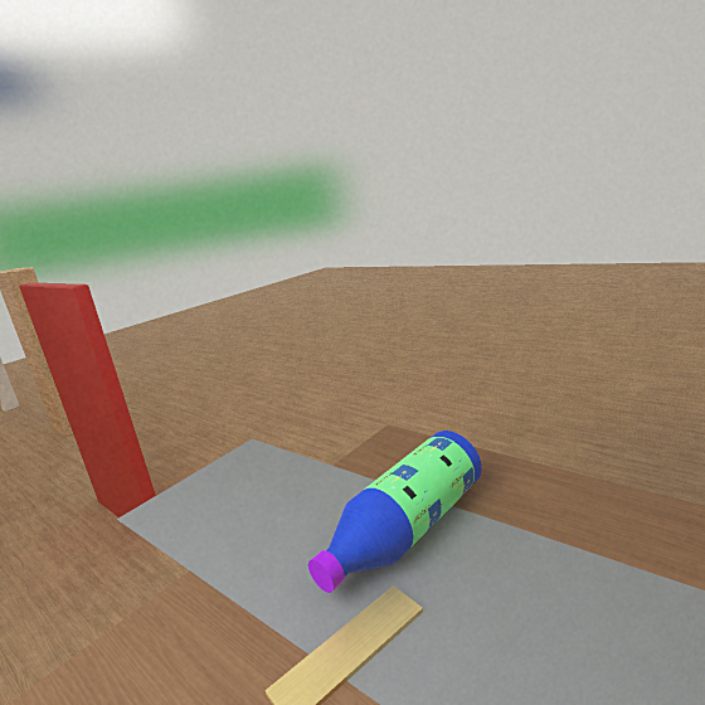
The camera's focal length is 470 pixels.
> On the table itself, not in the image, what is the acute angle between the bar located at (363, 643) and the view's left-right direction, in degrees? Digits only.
39
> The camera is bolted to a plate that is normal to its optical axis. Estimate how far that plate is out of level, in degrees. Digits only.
72
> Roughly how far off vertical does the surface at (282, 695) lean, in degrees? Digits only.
90
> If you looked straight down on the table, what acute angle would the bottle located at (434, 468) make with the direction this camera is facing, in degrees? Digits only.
46
